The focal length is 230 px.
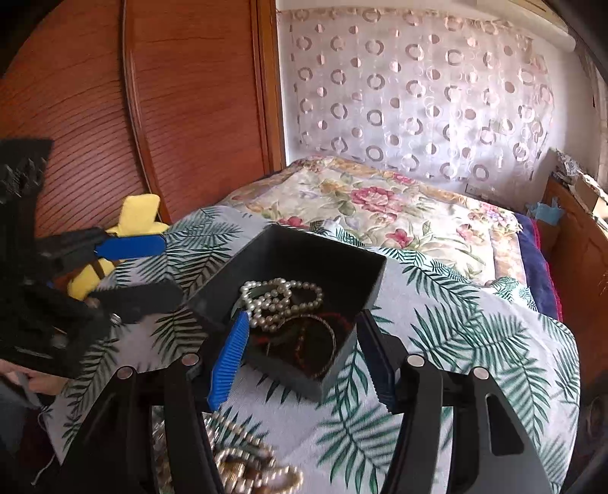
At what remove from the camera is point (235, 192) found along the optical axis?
3.299 ft

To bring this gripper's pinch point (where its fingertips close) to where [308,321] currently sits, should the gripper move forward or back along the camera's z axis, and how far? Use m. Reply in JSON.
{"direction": "forward", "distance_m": 0.082}

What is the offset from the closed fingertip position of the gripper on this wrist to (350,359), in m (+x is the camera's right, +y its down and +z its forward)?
(0.040, 0.053, 0.057)

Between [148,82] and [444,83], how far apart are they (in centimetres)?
183.9

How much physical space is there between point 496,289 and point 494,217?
636 mm

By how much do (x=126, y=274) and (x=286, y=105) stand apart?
7.198 ft

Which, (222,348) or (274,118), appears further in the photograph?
(274,118)

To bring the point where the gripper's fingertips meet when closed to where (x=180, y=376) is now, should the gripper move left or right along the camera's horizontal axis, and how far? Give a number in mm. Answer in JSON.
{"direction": "left", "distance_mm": 43}

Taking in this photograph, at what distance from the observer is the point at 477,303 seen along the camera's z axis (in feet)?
0.696

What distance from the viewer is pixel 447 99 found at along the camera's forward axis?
3.961 ft

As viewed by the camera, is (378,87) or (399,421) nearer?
(399,421)

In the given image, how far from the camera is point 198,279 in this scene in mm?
275

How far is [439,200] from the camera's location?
1007mm

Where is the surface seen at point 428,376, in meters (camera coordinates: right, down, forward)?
(0.043, 0.041, 0.064)

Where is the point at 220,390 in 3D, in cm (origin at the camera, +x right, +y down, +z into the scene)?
(-3.0, 4.9, 7.2)

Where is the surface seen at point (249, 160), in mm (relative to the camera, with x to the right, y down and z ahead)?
(-286, -518, 1172)

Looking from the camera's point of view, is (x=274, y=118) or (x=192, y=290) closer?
(x=192, y=290)

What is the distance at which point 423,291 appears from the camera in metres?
0.236

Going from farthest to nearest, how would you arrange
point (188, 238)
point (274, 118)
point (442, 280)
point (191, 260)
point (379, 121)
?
point (274, 118) → point (379, 121) → point (188, 238) → point (191, 260) → point (442, 280)

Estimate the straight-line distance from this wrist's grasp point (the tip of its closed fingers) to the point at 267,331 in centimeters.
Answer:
9.2

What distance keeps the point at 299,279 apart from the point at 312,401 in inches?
5.06

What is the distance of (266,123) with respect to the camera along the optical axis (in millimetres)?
1158

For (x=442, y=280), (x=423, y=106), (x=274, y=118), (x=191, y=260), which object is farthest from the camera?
(x=274, y=118)

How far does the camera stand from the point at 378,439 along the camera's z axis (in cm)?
12.9

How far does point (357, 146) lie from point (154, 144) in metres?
1.657

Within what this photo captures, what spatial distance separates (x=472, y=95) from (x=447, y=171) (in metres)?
0.700

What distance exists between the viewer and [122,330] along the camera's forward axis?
211 mm
